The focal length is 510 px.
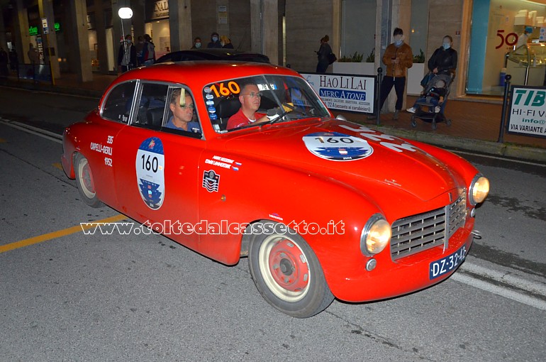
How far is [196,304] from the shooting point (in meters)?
4.02

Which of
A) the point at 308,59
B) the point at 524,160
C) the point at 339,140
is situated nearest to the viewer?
the point at 339,140

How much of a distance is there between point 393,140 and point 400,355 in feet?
6.61

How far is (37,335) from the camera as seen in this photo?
3.62 meters

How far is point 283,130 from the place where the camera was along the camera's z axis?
4.57 metres

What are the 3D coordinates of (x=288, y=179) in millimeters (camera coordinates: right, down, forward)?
(113, -8, 3619)

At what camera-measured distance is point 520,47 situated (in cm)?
1650

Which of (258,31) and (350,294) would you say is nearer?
(350,294)

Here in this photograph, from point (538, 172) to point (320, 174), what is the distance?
18.5 ft

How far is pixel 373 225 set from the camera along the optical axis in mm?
3248

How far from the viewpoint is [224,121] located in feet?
14.6

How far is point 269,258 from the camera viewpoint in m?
3.86

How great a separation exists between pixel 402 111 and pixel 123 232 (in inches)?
409

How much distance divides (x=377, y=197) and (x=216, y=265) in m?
1.88

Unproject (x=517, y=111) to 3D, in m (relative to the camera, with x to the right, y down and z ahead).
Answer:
(4.57, -1.29, 9.52)

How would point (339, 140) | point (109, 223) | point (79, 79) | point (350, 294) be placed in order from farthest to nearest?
point (79, 79)
point (109, 223)
point (339, 140)
point (350, 294)

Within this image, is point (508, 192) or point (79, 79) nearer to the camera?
point (508, 192)

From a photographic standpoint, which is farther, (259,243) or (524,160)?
(524,160)

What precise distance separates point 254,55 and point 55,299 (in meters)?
10.6

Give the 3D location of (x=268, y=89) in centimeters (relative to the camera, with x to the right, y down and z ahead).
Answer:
(-4, -86, 481)

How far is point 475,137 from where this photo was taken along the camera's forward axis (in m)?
10.2

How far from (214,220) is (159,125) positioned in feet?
4.18

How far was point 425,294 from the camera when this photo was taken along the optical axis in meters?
4.14
